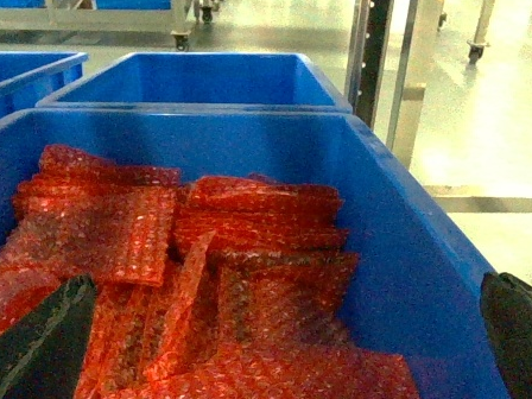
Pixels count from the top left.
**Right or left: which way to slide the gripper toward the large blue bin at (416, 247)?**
right

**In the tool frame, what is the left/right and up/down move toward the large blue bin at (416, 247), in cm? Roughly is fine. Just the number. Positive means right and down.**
9, 9

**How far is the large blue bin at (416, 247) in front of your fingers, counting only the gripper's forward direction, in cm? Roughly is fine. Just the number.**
14

